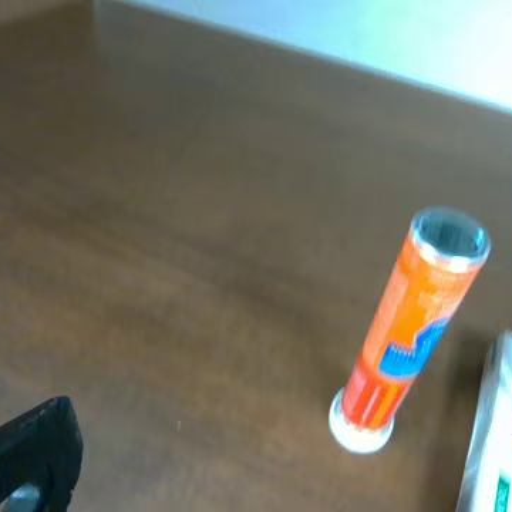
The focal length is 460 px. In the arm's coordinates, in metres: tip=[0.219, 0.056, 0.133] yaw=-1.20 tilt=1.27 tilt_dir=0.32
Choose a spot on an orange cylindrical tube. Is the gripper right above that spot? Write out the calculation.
Orange cylindrical tube: pixel (443, 256)
Going straight down, the gripper lands: below the picture
Gap right in the picture: about 0.047 m
Gap up in the picture: about 0.064 m
Picture right, in the arm's axes = (cos(yaw), sin(yaw)) = (cos(-1.20), sin(-1.20)) = (0.362, -0.932)
Picture up, in the arm's axes = (-sin(yaw), cos(yaw)) = (0.932, 0.362)
Move = gap right * picture right + gap up * picture up = 0.047 * (0.362, -0.932) + 0.064 * (0.932, 0.362) = (0.077, -0.021) m
Goal = tip + move = (0.219, 0.056) + (0.077, -0.021) = (0.296, 0.035) m
Length of the move = sqrt(0.077^2 + (-0.021)^2) = 0.080 m
Lined up (within 0.02 m)? 0.080 >= 0.02, so no
